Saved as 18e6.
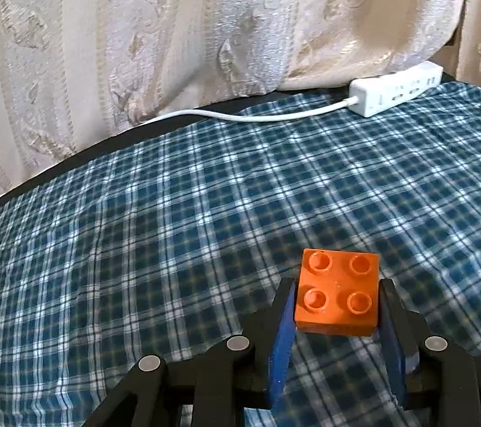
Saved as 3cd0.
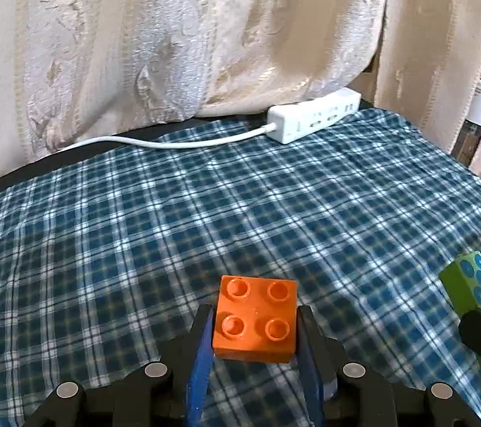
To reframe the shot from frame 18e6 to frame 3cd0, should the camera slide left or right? Right.
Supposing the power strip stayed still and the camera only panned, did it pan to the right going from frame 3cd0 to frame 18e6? No.
